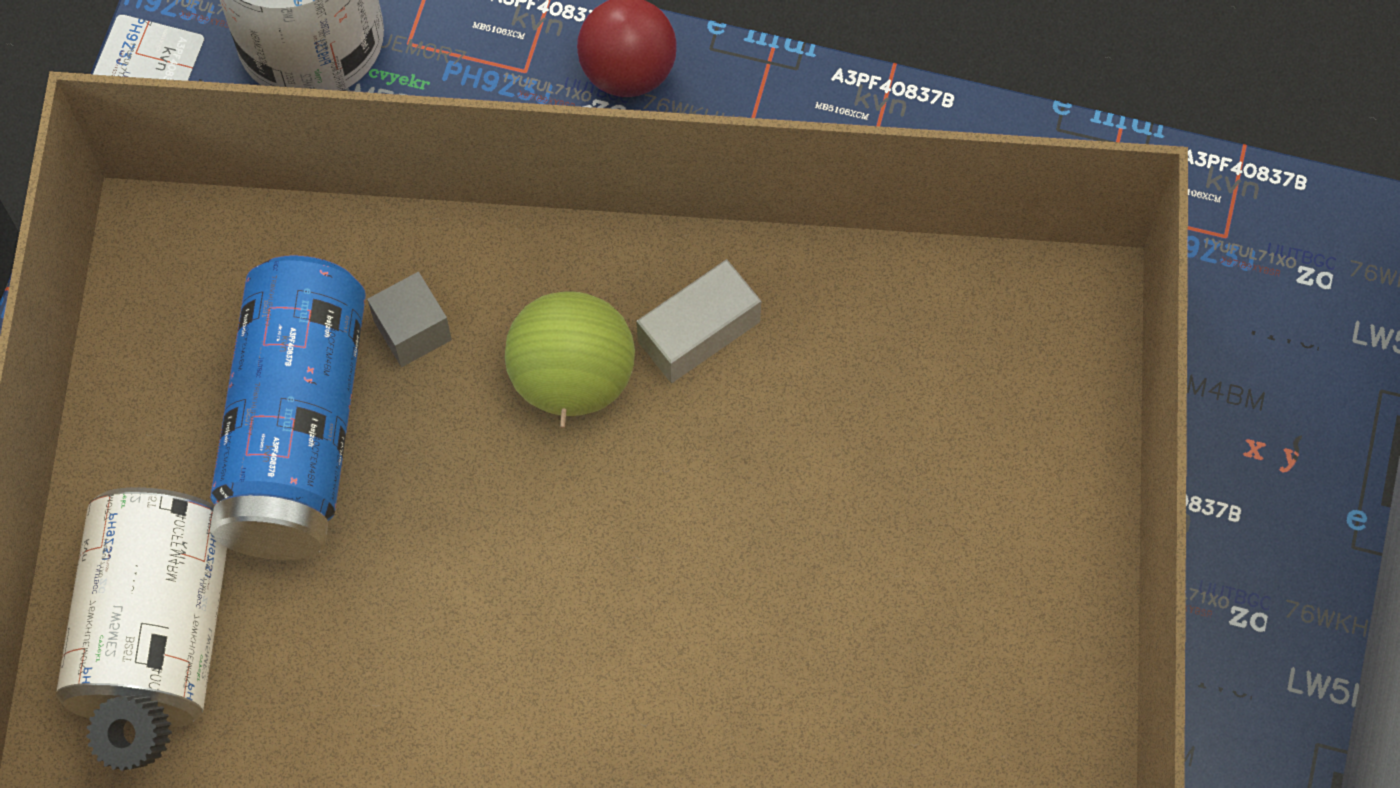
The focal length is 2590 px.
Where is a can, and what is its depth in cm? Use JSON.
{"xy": [143, 604], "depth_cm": 130.8}
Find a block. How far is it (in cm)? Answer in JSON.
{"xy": [410, 319], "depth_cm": 141.0}
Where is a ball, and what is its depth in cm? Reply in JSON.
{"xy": [626, 47], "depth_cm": 145.1}
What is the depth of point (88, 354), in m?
1.437
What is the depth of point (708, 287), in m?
1.417
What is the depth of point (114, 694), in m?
1.294
